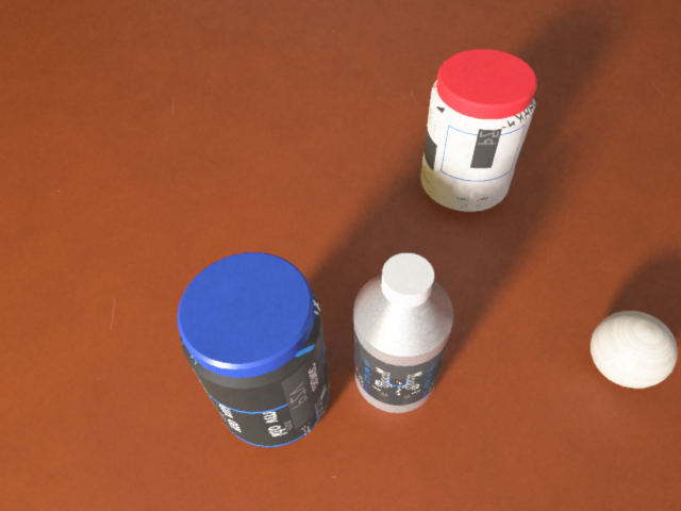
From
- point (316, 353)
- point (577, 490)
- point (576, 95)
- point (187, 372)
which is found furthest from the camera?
point (576, 95)

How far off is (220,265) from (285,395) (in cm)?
8.8

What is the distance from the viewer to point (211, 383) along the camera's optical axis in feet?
0.980

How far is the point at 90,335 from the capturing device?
1.459 ft

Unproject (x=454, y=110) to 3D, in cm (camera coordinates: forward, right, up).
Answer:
(43.1, 9.4, 11.9)

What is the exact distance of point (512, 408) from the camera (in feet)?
1.301

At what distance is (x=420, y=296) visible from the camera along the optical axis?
300 mm

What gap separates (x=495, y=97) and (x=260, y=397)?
0.294 metres

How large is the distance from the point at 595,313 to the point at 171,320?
1.184ft

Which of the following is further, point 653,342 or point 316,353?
point 653,342

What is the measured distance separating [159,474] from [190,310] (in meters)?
0.153

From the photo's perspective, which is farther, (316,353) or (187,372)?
(187,372)

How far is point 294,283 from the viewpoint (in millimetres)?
309

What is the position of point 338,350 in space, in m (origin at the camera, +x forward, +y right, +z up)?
(0.429, -0.001, -0.078)

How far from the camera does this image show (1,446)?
39.1cm

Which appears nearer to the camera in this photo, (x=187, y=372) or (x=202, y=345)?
(x=202, y=345)

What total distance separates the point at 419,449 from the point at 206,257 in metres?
0.255

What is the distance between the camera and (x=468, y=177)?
47.2 centimetres

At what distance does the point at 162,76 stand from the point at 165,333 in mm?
377

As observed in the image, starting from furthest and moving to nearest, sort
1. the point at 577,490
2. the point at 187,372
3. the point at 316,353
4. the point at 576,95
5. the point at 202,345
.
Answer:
the point at 576,95, the point at 187,372, the point at 577,490, the point at 316,353, the point at 202,345

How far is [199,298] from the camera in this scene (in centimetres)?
30.5

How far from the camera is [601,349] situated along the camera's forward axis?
0.383 meters

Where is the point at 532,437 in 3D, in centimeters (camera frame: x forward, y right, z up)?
(38.3, 14.1, -13.3)
